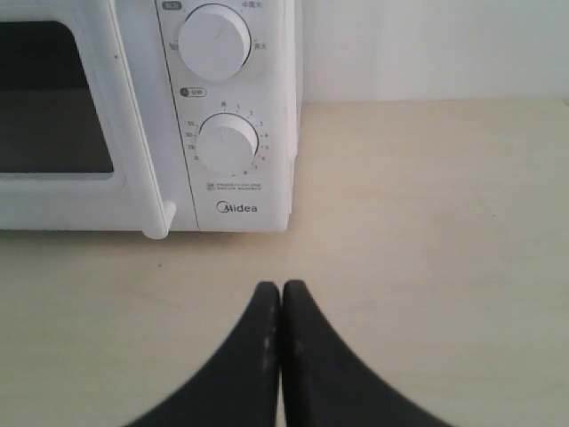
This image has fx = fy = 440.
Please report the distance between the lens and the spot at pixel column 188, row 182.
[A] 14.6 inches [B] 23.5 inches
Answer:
A
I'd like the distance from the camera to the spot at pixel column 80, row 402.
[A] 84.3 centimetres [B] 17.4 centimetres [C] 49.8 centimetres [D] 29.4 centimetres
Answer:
D
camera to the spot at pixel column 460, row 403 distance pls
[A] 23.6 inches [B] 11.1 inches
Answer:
B
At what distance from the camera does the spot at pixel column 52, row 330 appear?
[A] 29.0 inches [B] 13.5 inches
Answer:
B
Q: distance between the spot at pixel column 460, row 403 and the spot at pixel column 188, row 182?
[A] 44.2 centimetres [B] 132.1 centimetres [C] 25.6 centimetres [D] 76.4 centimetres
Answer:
C
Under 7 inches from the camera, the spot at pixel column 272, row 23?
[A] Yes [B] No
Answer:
B
